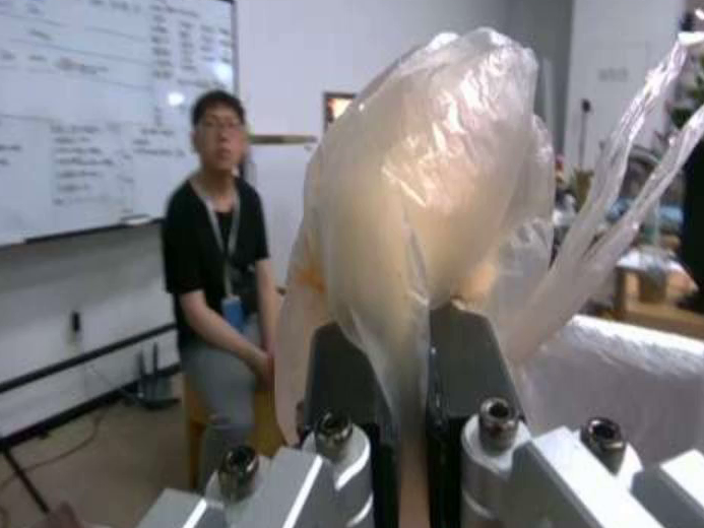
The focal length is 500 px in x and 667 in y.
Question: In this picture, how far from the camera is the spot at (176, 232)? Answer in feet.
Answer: The spot at (176, 232) sits about 5.8 feet away.

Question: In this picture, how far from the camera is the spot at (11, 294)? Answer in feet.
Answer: The spot at (11, 294) sits about 7.1 feet away.

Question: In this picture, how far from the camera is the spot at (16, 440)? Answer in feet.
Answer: The spot at (16, 440) sits about 7.2 feet away.

